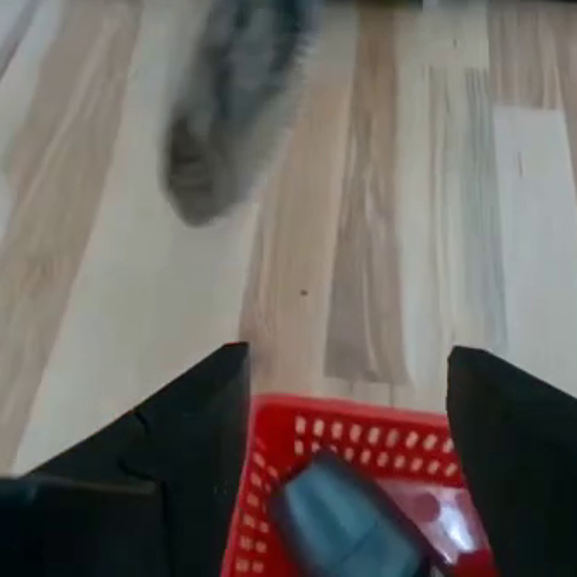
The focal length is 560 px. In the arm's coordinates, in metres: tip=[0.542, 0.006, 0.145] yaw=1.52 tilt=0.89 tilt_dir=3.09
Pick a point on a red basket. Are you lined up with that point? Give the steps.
Red basket: pixel (392, 440)
Spot straight below the gripper: (322, 470)
Offset right in the picture ~ 0.026 m
Offset up in the picture ~ 0.011 m
Picture right, in the arm's axes = (cos(yaw), sin(yaw)) = (cos(1.52), sin(1.52)) = (0.051, 0.999)
Picture up, in the arm's axes = (-sin(yaw), cos(yaw)) = (-0.999, 0.051)
Move = offset right * picture right + offset up * picture up = 0.026 * (0.051, 0.999) + 0.011 * (-0.999, 0.051) = (-0.010, 0.027) m
Goal = tip + move = (0.542, 0.006) + (-0.010, 0.027) = (0.532, 0.033) m
Length of the move = sqrt((-0.010)**2 + 0.027**2) = 0.029 m
Lined up (within 0.02 m)? 0.029 >= 0.02, so no
